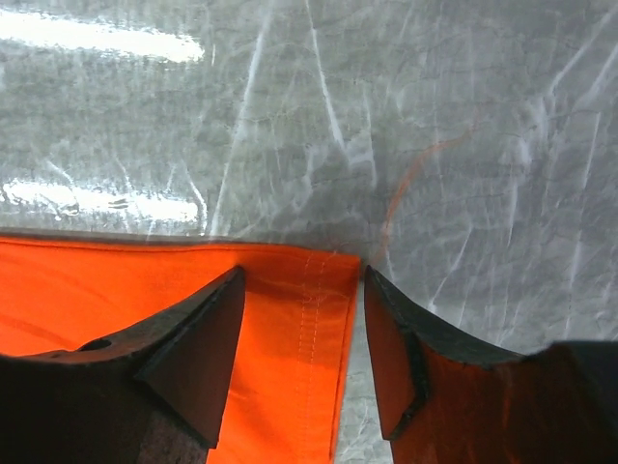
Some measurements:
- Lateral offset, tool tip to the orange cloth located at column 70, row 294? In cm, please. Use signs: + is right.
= -9.6
